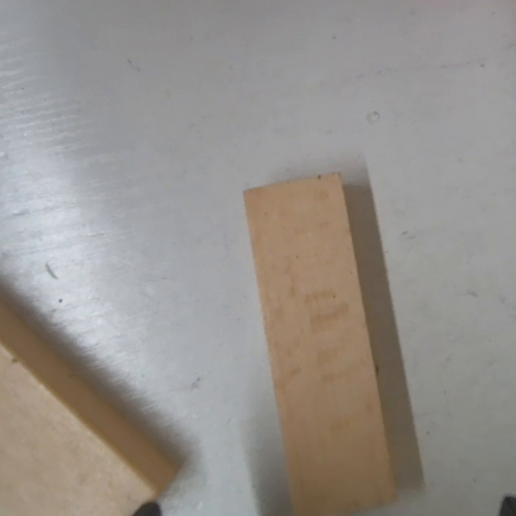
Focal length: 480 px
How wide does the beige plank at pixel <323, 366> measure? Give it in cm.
approximately 2.4 cm

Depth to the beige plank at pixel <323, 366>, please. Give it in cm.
approximately 11.4 cm

